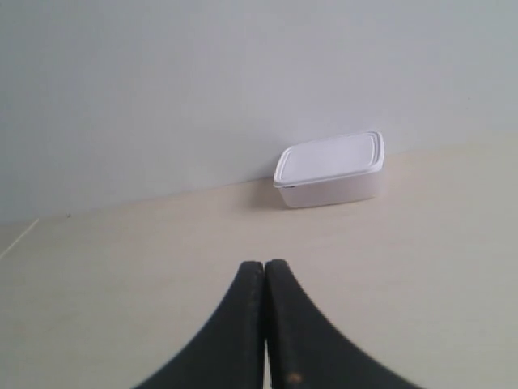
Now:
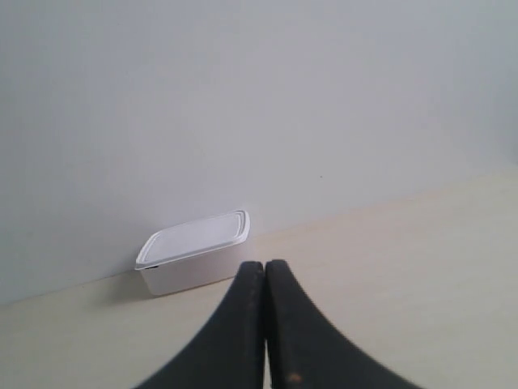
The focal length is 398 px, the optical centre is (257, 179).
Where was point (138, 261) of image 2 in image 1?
[276, 179]
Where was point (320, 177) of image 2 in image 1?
[469, 99]
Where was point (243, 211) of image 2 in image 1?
[377, 134]
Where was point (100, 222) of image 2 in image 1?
[239, 136]
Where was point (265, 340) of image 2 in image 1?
on the gripper
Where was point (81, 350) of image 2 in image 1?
[234, 250]
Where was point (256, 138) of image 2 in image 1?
[399, 57]
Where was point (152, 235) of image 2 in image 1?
[285, 149]
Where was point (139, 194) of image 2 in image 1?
[274, 112]
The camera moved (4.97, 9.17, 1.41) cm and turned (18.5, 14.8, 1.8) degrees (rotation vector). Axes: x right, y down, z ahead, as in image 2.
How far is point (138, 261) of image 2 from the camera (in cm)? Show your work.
Same point in image 1: (276, 179)
Lens distortion: small
With the camera's turn undone = (276, 179) rotated by (-18.5, -14.8, -1.8) degrees = (171, 315)
Disparity in y = 315 − 261 = 54 px
Pixels from centre = 315 − 179 = 136 px
Depth = (focal length × move down − pixels from centre × move ahead) ÷ disparity = (398 × 9.17 − 136 × 1.41) ÷ 54 = (3649.66 − 191.76) ÷ 54 = 3457.9 ÷ 54 = 64.0 cm
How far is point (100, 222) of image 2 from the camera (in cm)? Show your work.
Same point in image 1: (239, 136)
Lens distortion: small
With the camera's turn undone = (239, 136) rotated by (-18.5, -14.8, -1.8) degrees = (131, 270)
Disparity in y = 270 − 222 = 48 px
Pixels from centre = 270 − 179 = 91 px
Depth = (focal length × move down − pixels from centre × move ahead) ÷ disparity = (398 × 9.17 − 91 × 1.41) ÷ 48 = (3649.66 − 128.31) ÷ 48 = 3521.35 ÷ 48 = 73.4 cm
